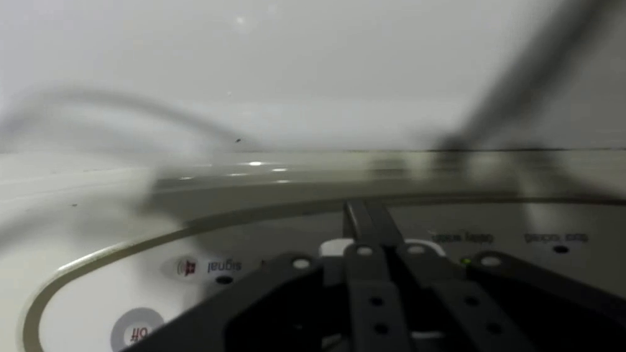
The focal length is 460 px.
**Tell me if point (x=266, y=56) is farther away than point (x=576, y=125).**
No.

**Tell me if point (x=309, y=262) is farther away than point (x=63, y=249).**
No.

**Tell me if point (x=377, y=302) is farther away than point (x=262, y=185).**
No.

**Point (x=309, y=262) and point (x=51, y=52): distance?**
Roughly 5.2 in.

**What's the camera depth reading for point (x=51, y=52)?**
Roughly 6.7 in.

